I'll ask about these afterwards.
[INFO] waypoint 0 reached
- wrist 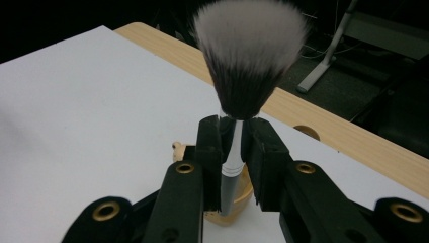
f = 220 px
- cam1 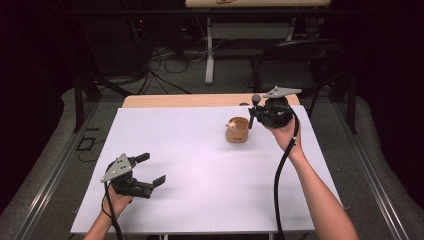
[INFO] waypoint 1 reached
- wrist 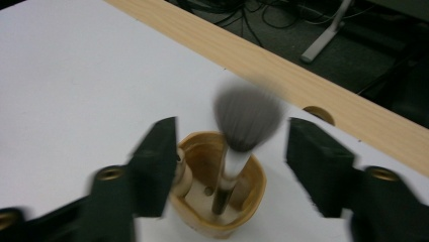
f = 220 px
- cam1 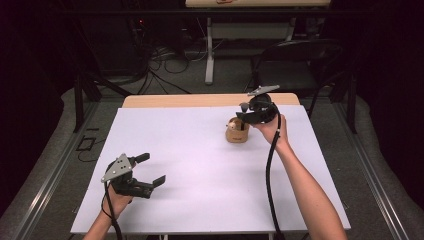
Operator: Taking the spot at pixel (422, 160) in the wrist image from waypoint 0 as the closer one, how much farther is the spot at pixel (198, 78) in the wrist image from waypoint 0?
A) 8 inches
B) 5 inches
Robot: B
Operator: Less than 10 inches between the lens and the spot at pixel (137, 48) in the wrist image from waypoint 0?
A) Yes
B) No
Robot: B
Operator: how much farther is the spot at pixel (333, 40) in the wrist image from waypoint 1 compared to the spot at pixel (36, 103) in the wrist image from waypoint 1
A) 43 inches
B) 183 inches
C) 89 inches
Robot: A
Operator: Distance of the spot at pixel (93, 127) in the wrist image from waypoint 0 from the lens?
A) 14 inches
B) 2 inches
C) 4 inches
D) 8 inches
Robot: A
